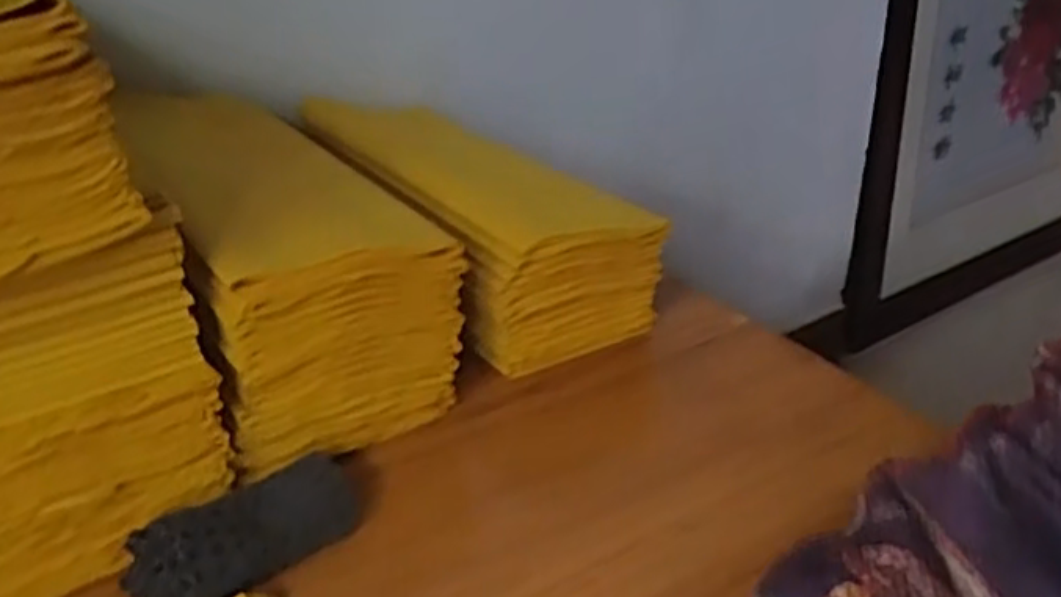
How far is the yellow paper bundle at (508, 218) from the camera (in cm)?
74.6
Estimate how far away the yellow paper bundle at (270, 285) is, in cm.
63.8
